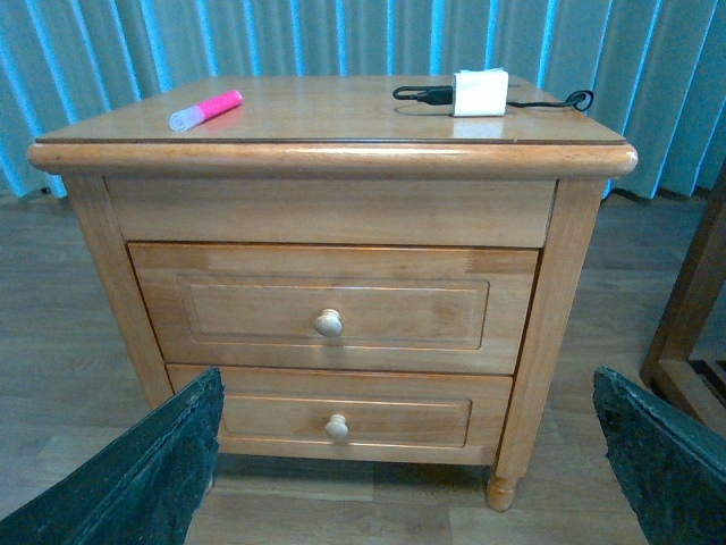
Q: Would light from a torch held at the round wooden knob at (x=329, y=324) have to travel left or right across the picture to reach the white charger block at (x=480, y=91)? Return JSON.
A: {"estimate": "right"}
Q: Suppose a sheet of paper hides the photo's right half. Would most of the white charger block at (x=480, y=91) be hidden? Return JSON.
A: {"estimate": "yes"}
